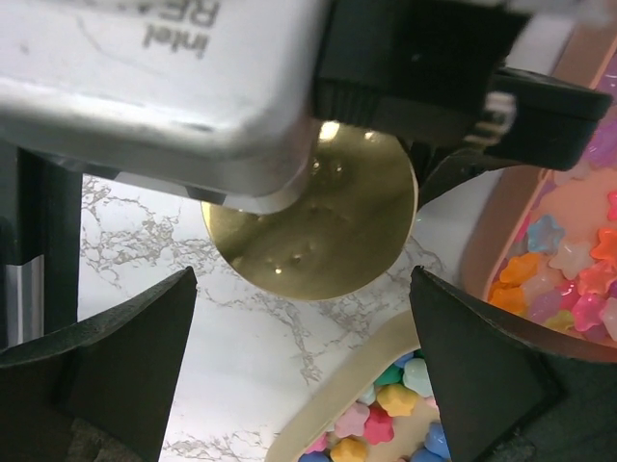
Q: Tell the distance of the fingers tips to the round gold lid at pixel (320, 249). [cm]
A: 1.6
Q: Whether the beige tray at pixel (395, 341) is to the gripper's right.
A: Yes
